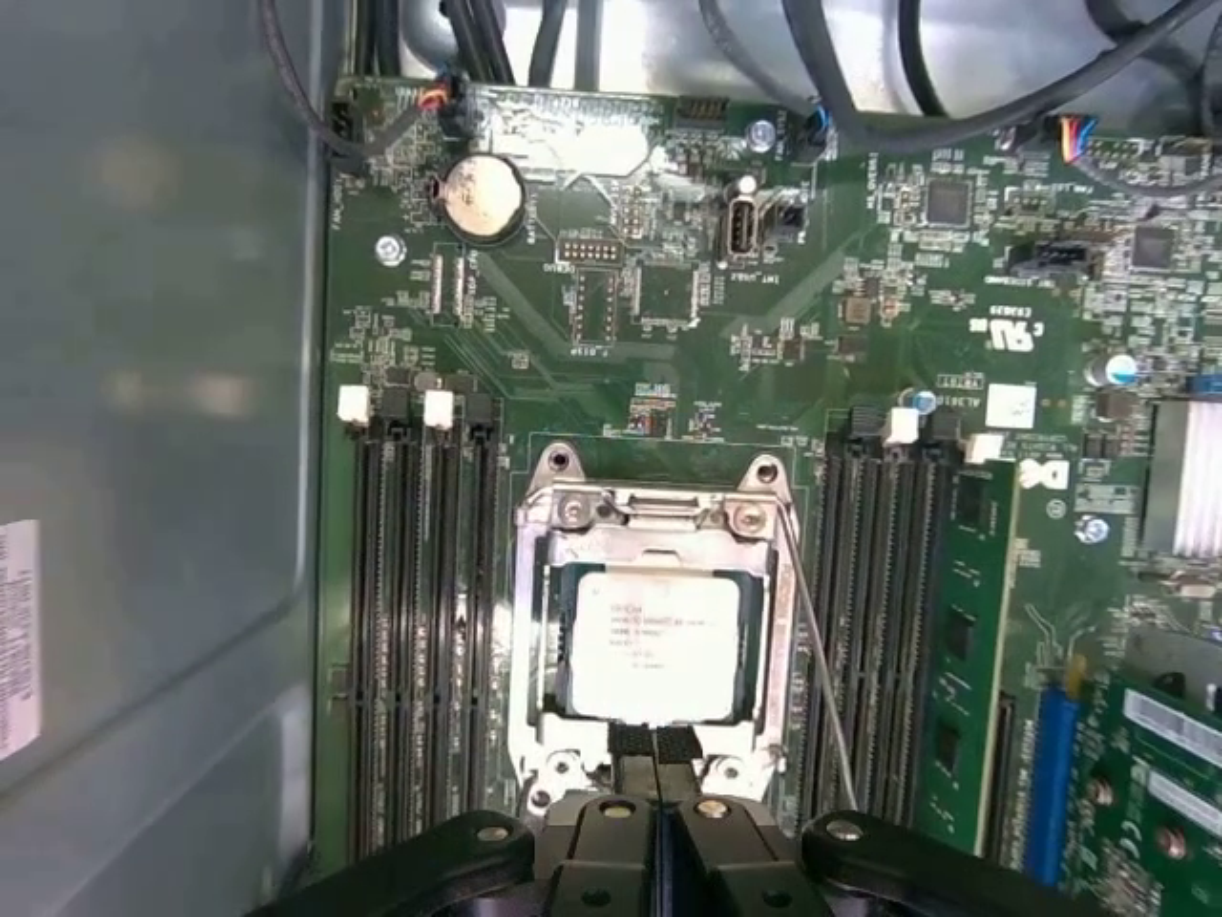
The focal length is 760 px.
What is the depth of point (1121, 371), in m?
0.198
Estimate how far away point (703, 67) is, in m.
0.210
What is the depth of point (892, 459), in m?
0.200
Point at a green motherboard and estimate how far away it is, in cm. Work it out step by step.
Location: (642, 304)
Opposite edges: (323, 477), (1144, 488)
Size in the image = sqrt((1144 - 323)^2 + (488 - 477)^2) = 821 px
True size: about 22.7 cm
Depth = focal length * true size / size in the image = 760 * 22.7 / 821 = 21.0 cm
